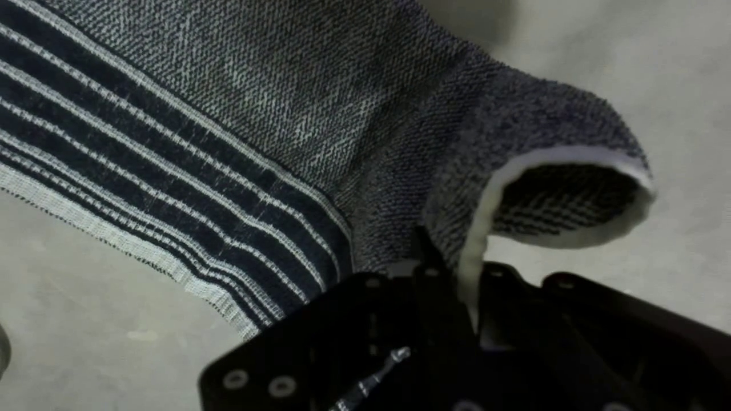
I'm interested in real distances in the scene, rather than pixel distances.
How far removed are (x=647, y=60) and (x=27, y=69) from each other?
0.406 meters

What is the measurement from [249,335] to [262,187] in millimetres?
124

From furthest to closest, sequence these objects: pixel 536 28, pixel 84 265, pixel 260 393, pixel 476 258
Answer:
pixel 84 265
pixel 536 28
pixel 476 258
pixel 260 393

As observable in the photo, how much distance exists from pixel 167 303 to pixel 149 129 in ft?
0.454

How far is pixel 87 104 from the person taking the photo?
0.265m

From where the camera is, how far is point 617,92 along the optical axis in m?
0.299

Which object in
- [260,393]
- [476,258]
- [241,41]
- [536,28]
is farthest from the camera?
[536,28]

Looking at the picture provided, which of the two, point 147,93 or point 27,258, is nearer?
point 147,93

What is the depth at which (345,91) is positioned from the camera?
0.883ft

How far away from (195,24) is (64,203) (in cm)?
15.2

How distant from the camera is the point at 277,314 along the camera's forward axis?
0.329 metres

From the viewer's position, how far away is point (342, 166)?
287 mm

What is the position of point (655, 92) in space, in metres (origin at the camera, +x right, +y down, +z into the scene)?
(0.207, -0.083, 0.301)

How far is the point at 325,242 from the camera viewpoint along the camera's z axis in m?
0.310

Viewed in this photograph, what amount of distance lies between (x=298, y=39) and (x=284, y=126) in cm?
5.4

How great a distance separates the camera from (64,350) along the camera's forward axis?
33.4 centimetres

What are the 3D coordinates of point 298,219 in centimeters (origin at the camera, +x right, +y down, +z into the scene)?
(-4.9, 0.9, 30.4)

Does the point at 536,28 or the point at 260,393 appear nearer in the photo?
the point at 260,393

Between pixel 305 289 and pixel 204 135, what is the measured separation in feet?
0.440

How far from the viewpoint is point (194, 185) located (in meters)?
0.288

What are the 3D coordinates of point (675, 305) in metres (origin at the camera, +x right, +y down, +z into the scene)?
(0.274, 0.087, 0.372)

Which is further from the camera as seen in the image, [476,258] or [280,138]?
[280,138]

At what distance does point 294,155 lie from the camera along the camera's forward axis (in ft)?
0.931
